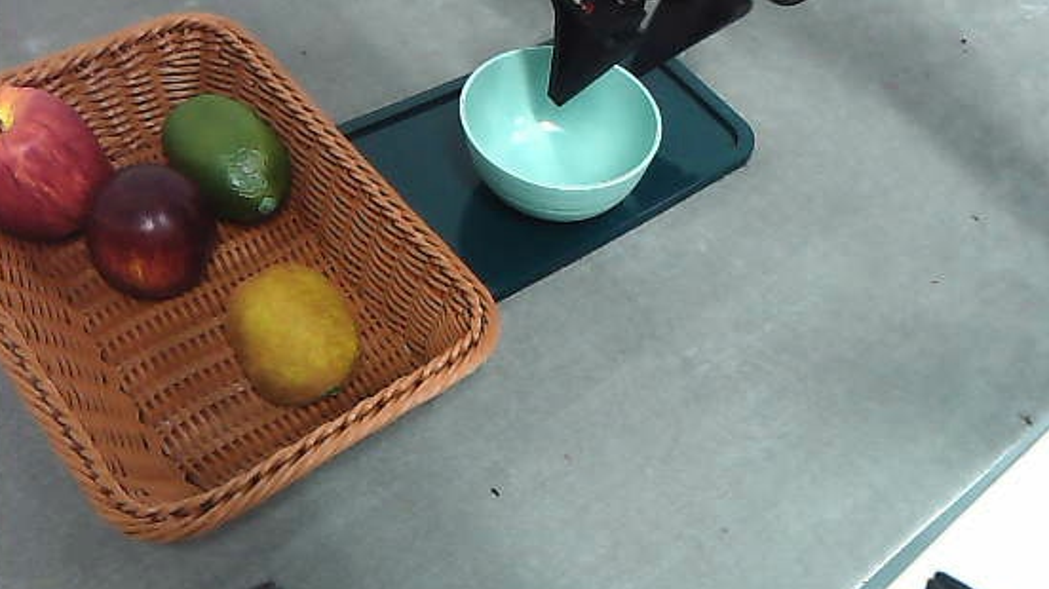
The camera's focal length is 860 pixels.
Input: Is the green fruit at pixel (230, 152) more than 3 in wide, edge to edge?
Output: No.
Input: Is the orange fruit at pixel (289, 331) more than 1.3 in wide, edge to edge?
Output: Yes.
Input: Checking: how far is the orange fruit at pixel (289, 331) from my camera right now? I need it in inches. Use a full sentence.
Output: The depth of the orange fruit at pixel (289, 331) is 16.2 in.
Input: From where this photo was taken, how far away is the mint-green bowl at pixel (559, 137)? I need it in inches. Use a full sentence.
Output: From the viewpoint of this photo, the mint-green bowl at pixel (559, 137) is 22.2 in away.
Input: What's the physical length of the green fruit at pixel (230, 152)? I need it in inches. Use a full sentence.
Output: The overall length of the green fruit at pixel (230, 152) works out to 3.0 in.
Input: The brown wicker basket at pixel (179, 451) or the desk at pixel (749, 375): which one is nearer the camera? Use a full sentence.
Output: Of the brown wicker basket at pixel (179, 451) and the desk at pixel (749, 375), the one in front from the camera's view is the brown wicker basket.
